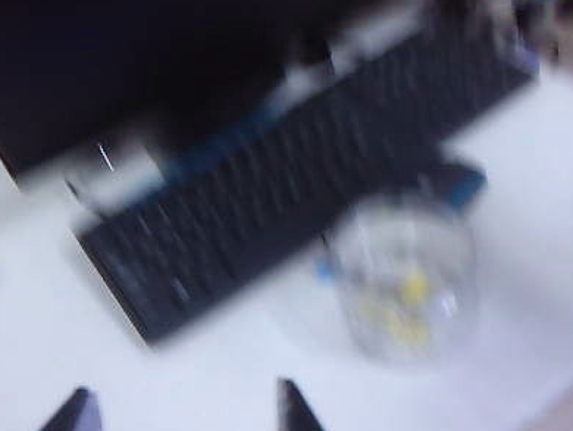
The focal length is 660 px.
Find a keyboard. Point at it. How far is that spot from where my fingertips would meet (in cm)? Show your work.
Where the fingertips would meet: pixel (188, 403), depth ~ 9.5 cm
Keyboard: pixel (184, 247), depth ~ 55.0 cm
Forward = object depth - fingertip depth = 55.0 - 9.5 = 45.5 cm
Right of the fingertips ~ -4.8 cm
Down from the fingertips ~ 5.5 cm
Distance = sqrt(forward**2 + right**2 + down**2) = sqrt(45.5**2 + (-4.8)**2 + 5.5**2) = 46.1 cm
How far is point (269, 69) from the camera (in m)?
0.717
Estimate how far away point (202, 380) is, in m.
0.485
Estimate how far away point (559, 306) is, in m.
0.472
